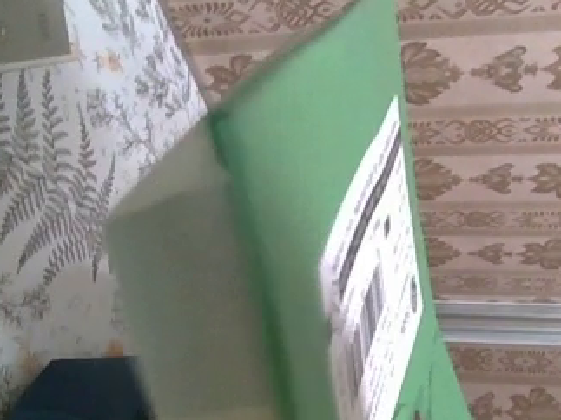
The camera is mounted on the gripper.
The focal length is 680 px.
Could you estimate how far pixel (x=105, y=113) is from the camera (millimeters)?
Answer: Close to 396 mm.
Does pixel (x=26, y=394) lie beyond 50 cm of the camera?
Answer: no
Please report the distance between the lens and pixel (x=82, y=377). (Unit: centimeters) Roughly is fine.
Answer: Roughly 30 cm.
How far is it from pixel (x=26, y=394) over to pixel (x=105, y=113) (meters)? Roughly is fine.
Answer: About 0.17 m, straight-line.
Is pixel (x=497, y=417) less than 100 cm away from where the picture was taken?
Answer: yes
